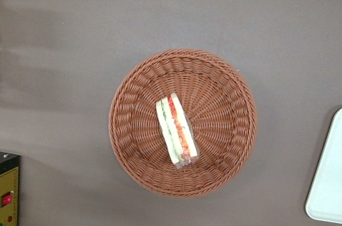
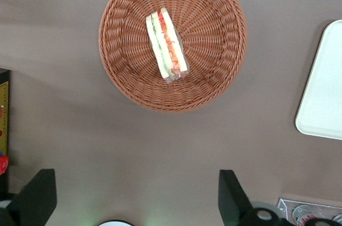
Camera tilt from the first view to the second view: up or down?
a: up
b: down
b
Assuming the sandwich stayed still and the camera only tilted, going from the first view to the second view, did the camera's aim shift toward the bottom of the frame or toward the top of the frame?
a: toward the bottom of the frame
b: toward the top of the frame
a
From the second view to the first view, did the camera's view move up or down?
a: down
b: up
b
